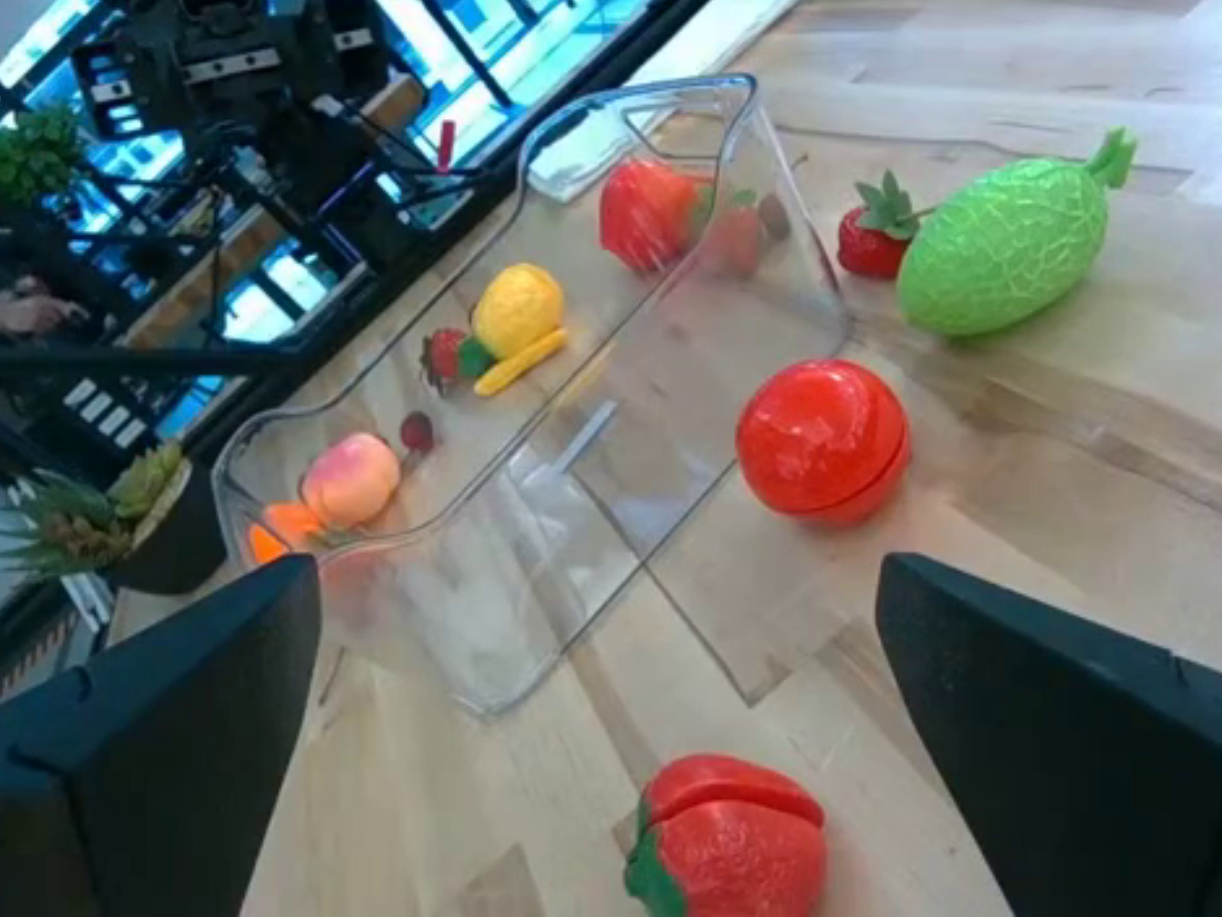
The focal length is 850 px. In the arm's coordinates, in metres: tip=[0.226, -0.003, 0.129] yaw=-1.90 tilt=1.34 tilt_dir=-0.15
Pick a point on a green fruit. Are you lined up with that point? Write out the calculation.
Green fruit: at (1007, 243)
Where the gripper would land if lowered straight down: below the picture
Offset right in the picture: about 0.088 m
Offset up in the picture: about 0.170 m
Picture right, in the arm's axes = (cos(yaw), sin(yaw)) = (cos(-1.90), sin(-1.90)) = (-0.323, -0.946)
Picture up, in the arm's axes = (-sin(yaw), cos(yaw)) = (0.946, -0.323)
Move = offset right * picture right + offset up * picture up = 0.088 * (-0.323, -0.946) + 0.170 * (0.946, -0.323) = (0.132, -0.138) m
New position = tip + move = (0.226, -0.003) + (0.132, -0.138) = (0.358, -0.141) m
Distance to move = sqrt(0.132^2 + (-0.138)^2) = 0.191 m
Lined up (within 0.02 m)? 0.191 >= 0.02, so no
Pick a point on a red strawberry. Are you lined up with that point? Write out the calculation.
Red strawberry: at (879, 225)
Where the gripper would land if lowered straight down: below the picture
Offset right in the picture: about 0.064 m
Offset up in the picture: about 0.240 m
Picture right, in the arm's axes = (cos(yaw), sin(yaw)) = (cos(-1.90), sin(-1.90)) = (-0.323, -0.946)
Picture up, in the arm's axes = (-sin(yaw), cos(yaw)) = (0.946, -0.323)
Move = offset right * picture right + offset up * picture up = 0.064 * (-0.323, -0.946) + 0.240 * (0.946, -0.323) = (0.206, -0.138) m
New position = tip + move = (0.226, -0.003) + (0.206, -0.138) = (0.432, -0.141) m
Distance to move = sqrt(0.206^2 + (-0.138)^2) = 0.248 m
Lined up (within 0.02 m)? 0.248 >= 0.02, so no
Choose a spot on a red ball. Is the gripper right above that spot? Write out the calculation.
Red ball: at (822, 423)
Where the gripper would land if lowered straight down: below the picture
Offset right in the picture: about 0.015 m
Offset up in the picture: about 0.136 m
Picture right, in the arm's axes = (cos(yaw), sin(yaw)) = (cos(-1.90), sin(-1.90)) = (-0.323, -0.946)
Picture up, in the arm's axes = (-sin(yaw), cos(yaw)) = (0.946, -0.323)
Move = offset right * picture right + offset up * picture up = 0.015 * (-0.323, -0.946) + 0.136 * (0.946, -0.323) = (0.124, -0.058) m
New position = tip + move = (0.226, -0.003) + (0.124, -0.058) = (0.350, -0.061) m
Distance to move = sqrt(0.124^2 + (-0.058)^2) = 0.137 m
Lined up (within 0.02 m)? 0.137 >= 0.02, so no
